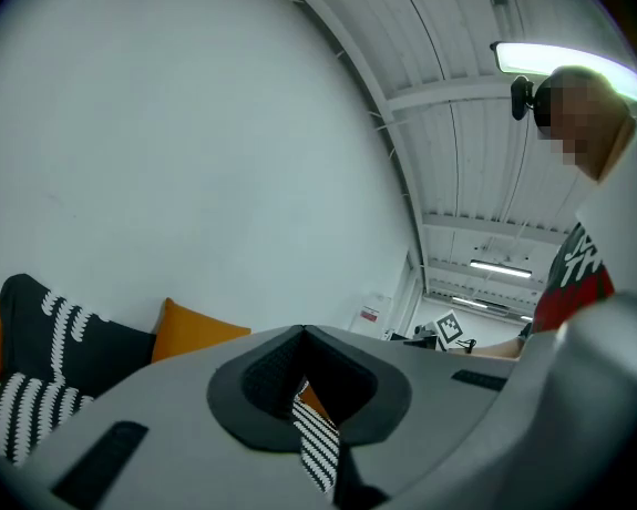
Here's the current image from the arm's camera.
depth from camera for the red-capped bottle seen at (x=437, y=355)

This photo doesn't show any red-capped bottle.

